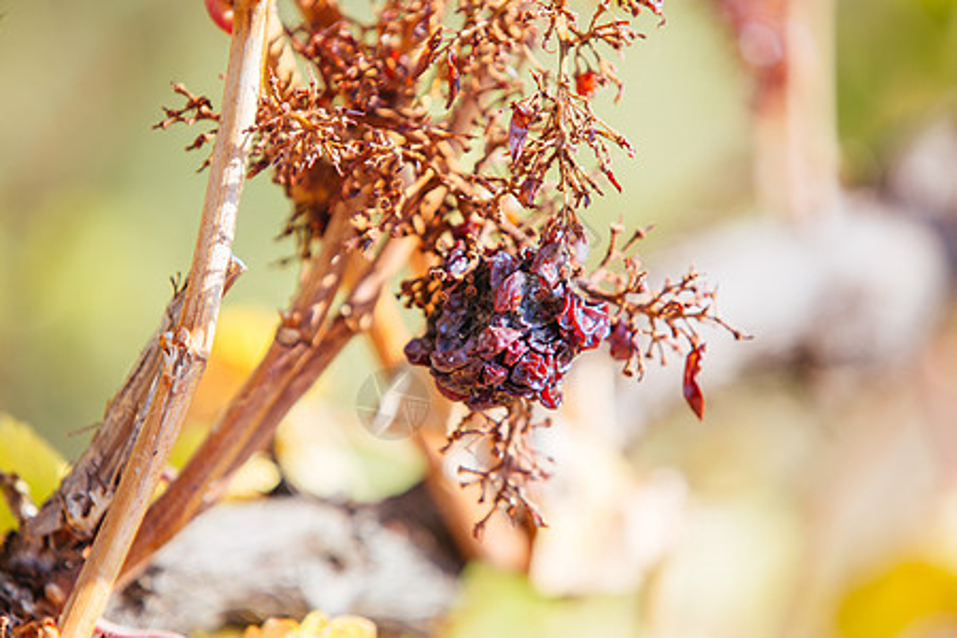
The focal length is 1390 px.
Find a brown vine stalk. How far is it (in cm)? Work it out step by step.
Pixel: (288, 362)
Edges: (122, 583), (475, 103)
Span in pixels = √((475 - 122)² + (583 - 103)²) = 596 px
Actual span ≈ 15.5 cm
Distance = focal length · actual span / span in pixels = 1390 · 15.5 / 596 = 36.1 cm
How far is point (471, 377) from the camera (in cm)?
32.5
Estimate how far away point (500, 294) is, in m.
0.32
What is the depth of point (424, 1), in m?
0.35
